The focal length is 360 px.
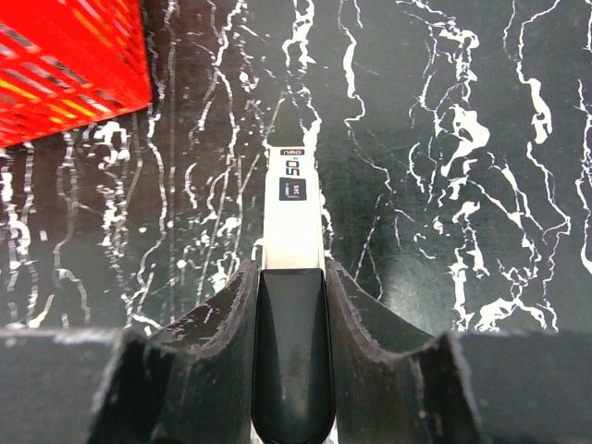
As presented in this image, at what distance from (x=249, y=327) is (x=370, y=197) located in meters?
0.215

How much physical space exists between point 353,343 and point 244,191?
0.251 m

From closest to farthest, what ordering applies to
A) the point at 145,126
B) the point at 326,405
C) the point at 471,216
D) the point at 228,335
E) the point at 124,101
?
the point at 228,335 < the point at 326,405 < the point at 471,216 < the point at 124,101 < the point at 145,126

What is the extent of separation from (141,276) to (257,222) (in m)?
0.114

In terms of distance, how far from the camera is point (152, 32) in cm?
34.2

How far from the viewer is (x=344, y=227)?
292 mm

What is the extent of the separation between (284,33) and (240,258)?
7.94 inches

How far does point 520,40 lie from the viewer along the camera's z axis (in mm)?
286

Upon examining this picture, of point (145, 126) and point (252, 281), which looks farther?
point (145, 126)

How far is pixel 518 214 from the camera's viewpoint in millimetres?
272

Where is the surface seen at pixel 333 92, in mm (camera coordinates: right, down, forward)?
(29, -113, 306)

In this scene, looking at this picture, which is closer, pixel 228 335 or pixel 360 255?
pixel 228 335

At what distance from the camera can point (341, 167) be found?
11.72 inches

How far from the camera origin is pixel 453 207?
28.0cm

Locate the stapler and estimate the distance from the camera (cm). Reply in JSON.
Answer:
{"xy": [292, 214], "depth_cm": 16.4}

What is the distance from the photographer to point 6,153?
0.353 m

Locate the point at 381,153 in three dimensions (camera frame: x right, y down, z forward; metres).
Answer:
(0.066, -0.059, 0.294)

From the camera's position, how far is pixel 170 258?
0.313m
